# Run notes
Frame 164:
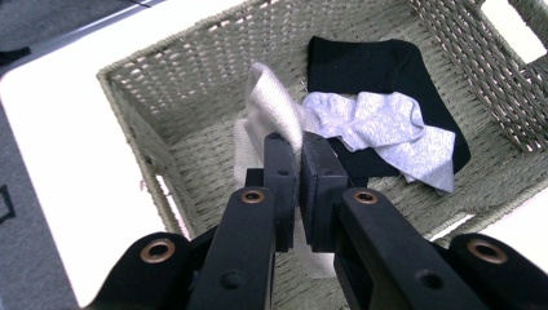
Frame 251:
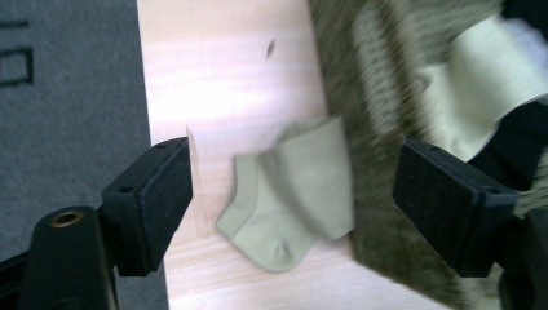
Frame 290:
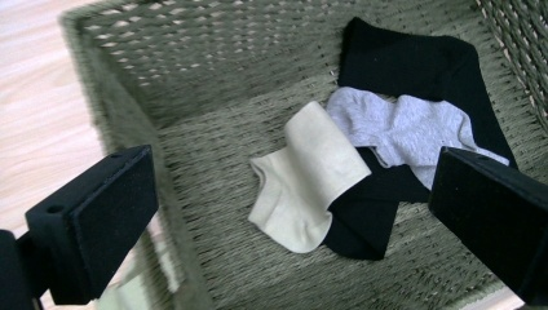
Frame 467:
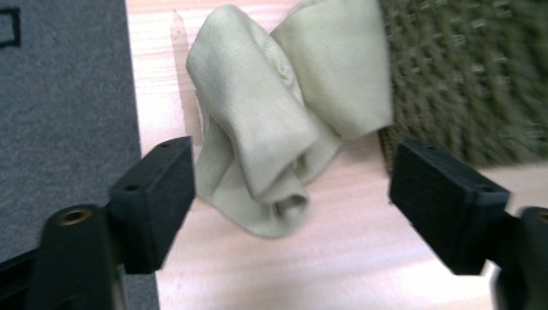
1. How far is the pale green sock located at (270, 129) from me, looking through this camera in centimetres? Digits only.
13
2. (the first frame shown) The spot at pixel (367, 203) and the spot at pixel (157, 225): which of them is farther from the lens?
spot at pixel (157, 225)
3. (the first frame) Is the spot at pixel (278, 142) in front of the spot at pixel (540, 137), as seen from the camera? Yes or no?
yes
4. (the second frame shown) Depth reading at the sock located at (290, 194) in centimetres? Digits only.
21
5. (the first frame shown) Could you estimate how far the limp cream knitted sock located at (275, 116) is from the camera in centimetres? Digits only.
11
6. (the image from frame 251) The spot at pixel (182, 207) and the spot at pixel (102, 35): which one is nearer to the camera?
spot at pixel (182, 207)
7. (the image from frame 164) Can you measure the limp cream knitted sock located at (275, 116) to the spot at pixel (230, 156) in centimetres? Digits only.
22
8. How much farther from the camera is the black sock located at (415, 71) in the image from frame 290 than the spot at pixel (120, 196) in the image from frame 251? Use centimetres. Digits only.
22
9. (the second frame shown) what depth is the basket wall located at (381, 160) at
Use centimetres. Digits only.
17
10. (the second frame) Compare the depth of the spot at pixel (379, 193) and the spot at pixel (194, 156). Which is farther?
spot at pixel (194, 156)
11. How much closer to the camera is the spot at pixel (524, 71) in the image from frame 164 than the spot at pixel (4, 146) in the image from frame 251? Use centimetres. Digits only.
50
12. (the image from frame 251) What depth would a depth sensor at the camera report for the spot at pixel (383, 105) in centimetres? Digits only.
16
